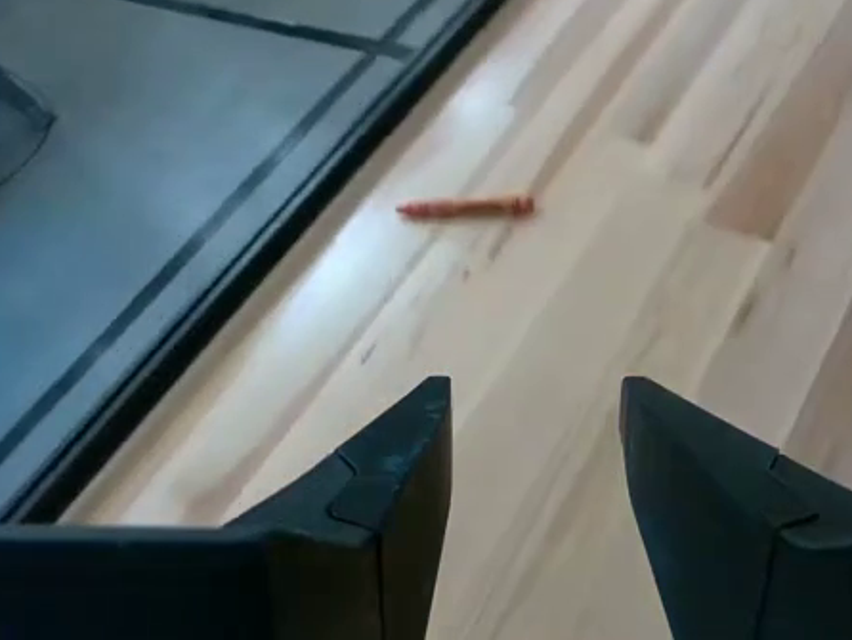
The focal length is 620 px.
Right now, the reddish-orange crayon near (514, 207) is 11.0 in from the gripper tips.
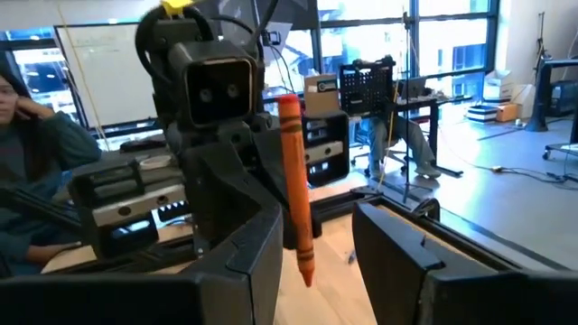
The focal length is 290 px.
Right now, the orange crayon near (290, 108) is 1.6 in from the gripper tips.
